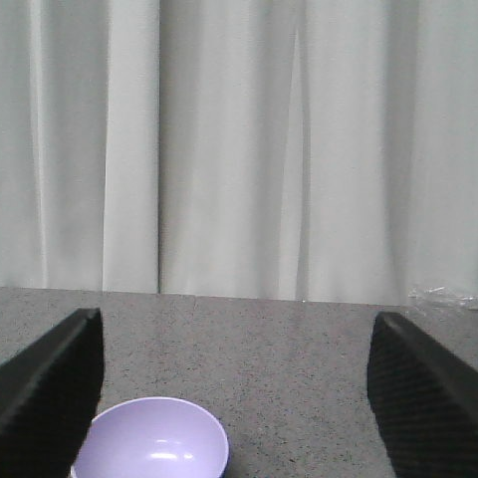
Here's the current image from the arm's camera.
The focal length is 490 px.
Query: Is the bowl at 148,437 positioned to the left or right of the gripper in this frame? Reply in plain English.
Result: Should be left.
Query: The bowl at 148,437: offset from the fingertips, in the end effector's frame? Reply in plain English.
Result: You'd move 0.087 m left, 0.301 m down and 0.277 m forward.
